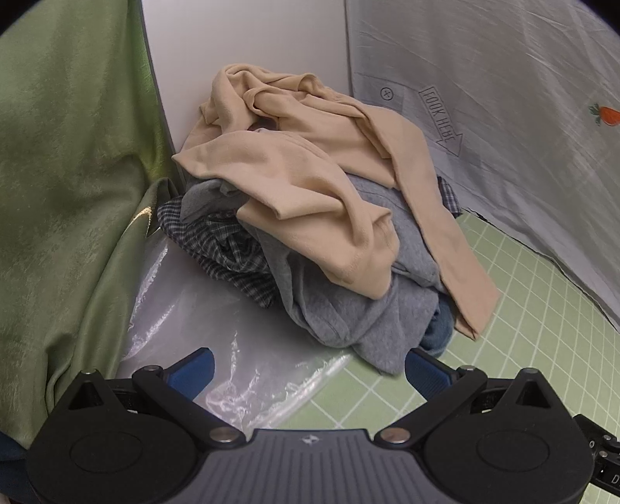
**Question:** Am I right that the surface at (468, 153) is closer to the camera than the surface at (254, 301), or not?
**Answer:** no

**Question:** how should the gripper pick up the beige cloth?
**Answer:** pinch a top fold and lift slowly

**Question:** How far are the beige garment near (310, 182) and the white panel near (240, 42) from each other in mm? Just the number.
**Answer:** 267

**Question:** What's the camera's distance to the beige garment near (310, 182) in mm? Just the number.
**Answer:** 226

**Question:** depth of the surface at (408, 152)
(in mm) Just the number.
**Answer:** 304

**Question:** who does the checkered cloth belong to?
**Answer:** can't tell from the photo

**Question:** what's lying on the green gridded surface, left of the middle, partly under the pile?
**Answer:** a clear plastic sheet

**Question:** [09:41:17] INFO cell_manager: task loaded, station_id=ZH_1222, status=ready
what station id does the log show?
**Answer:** the log shows station id ZH_1222.

